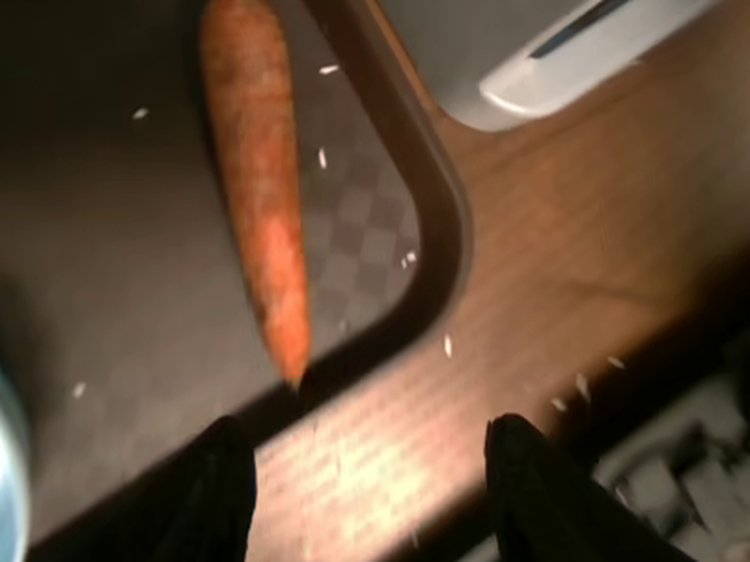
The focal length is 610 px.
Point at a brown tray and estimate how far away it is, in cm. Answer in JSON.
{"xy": [64, 251], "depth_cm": 19.8}
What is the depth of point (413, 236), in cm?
22.7
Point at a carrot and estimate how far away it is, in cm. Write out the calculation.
Pixel: (241, 42)
Edge pixels: (227, 194), (297, 184)
Apparent span = √((297 - 227)² + (194 - 184)²) = 71 px
True span ≈ 2.3 cm
Depth = focal length × true span / apparent span = 610 × 2.3 / 71 = 19.8 cm
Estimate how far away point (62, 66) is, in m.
0.19
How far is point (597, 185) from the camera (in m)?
0.25
